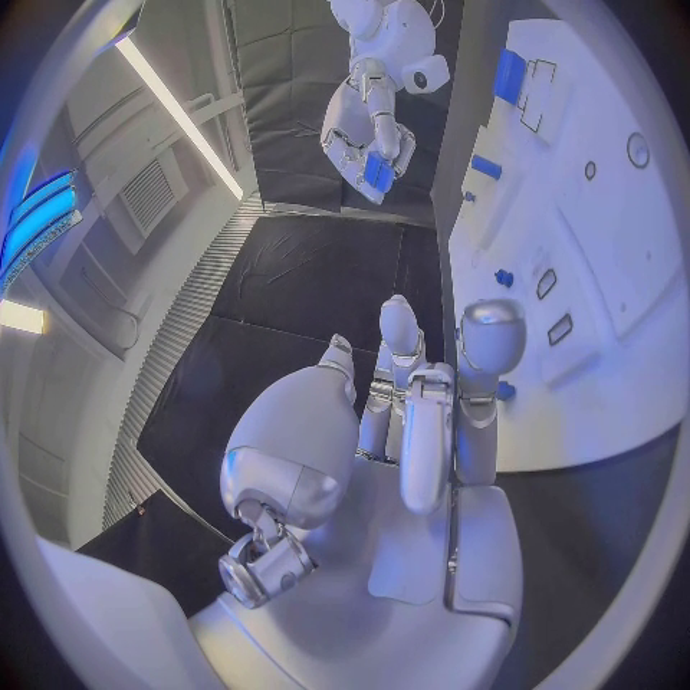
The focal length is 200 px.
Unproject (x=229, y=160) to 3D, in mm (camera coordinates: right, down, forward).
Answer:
(-1725, -2183, 2068)

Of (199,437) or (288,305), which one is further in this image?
(288,305)

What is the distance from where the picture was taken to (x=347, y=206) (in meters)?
1.31

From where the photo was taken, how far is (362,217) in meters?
1.31

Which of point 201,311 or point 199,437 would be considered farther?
point 201,311

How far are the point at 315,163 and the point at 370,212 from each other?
0.49m

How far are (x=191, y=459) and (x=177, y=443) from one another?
127mm

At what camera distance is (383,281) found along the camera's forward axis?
1.08 metres

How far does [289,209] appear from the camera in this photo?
1.45 m

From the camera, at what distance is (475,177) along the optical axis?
235mm

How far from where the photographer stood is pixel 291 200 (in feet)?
4.27

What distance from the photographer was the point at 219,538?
49.8 cm

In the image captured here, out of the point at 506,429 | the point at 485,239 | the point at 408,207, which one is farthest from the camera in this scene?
the point at 408,207

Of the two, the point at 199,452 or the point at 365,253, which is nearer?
the point at 199,452

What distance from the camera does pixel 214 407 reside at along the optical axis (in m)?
0.83

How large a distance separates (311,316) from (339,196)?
2.436 ft

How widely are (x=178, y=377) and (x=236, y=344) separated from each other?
0.41 meters

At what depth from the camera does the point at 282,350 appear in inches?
39.81

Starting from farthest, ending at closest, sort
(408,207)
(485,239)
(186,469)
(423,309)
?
1. (408,207)
2. (423,309)
3. (186,469)
4. (485,239)

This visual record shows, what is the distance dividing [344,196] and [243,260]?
0.85 meters

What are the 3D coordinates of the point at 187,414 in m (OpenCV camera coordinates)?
(-0.823, 0.283, 0.789)

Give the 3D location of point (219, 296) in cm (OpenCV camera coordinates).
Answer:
(-93.4, -29.0, 123.5)

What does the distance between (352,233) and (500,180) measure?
3.882ft
